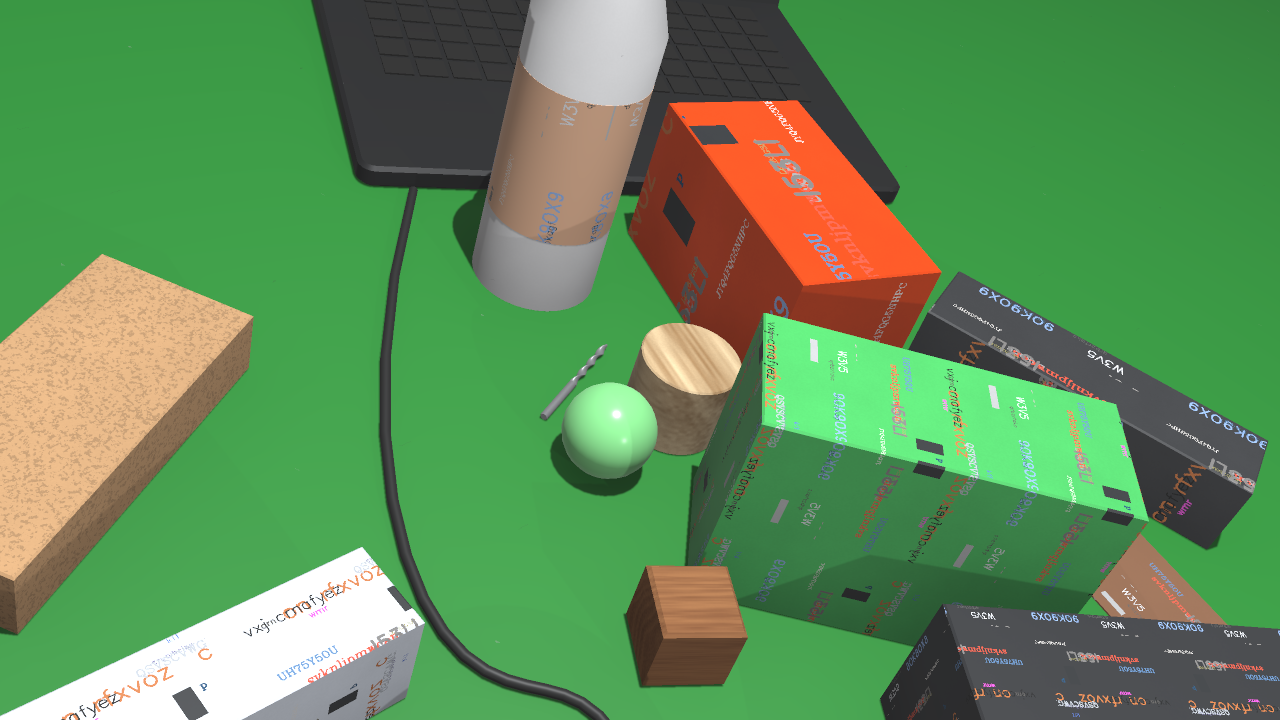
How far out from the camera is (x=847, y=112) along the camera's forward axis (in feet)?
2.726

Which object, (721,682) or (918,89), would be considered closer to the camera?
(721,682)

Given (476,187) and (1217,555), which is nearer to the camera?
(1217,555)

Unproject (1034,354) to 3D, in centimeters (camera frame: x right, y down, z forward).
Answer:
(18.8, -0.3, 64.1)

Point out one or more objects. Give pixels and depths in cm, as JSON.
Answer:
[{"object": "box", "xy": [1158, 421], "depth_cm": 62.7}]

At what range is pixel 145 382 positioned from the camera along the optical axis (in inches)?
19.59

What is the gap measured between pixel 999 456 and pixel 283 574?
10.36 inches

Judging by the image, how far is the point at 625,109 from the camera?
22.34 inches

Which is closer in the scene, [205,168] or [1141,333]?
[205,168]

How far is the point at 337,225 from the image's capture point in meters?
0.641

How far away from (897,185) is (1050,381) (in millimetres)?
193

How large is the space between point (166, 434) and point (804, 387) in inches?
9.30

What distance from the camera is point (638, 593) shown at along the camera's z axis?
0.501m

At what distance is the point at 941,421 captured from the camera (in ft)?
1.621

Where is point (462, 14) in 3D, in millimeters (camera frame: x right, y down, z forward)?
(-105, -204, 795)

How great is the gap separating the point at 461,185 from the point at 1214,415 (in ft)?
1.264

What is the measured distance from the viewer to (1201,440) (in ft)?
2.049

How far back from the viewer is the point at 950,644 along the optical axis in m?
0.468
